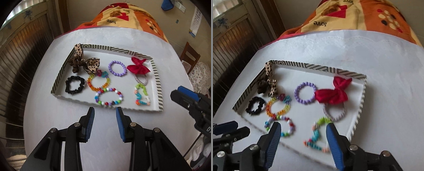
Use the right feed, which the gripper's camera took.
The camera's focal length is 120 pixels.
The white cloth at pixel 392,89 or the spot at 359,158: which one is farther away from the camera? Reply in plain English.
In terms of distance to the camera, between the white cloth at pixel 392,89 and the spot at 359,158 the larger belongs to the white cloth at pixel 392,89.
What is the true 3D distance from the white cloth at pixel 392,89 to the red bow at pixel 332,92 (centimeters)? Reply in plain English.
The white cloth at pixel 392,89 and the red bow at pixel 332,92 sit about 18.1 cm from each other.
Tell me how far into the scene the red bow at pixel 332,92 sits, measured from the camera. [centimeters] Reply in plain English.
From where the picture was taken, the red bow at pixel 332,92 is about 27.1 cm away.
Need depth of the spot at 374,156 from the camera. [centimeters] Reply in plain English.
The distance between the camera and the spot at 374,156 comes out to 6.9 cm.
Next, the distance between the spot at 329,12 and the spot at 374,156. [centimeters] Reply in plain English.
The Euclidean distance from the spot at 329,12 to the spot at 374,156 measures 54.8 cm.
Need the camera-distance difference: the spot at 329,12 minus the spot at 389,150. [centimeters] Reply in plain English.
The camera's distance to the spot at 329,12 is greater than its distance to the spot at 389,150 by 27.0 cm.
distance from camera to the spot at 233,9 (centimeters)? Reply in plain English.
The distance between the lens and the spot at 233,9 is 38.6 cm.
What's the range from the camera to the spot at 338,37 (centimeters)? Reply in plain English.
Seen from the camera, the spot at 338,37 lies at a depth of 37.8 cm.
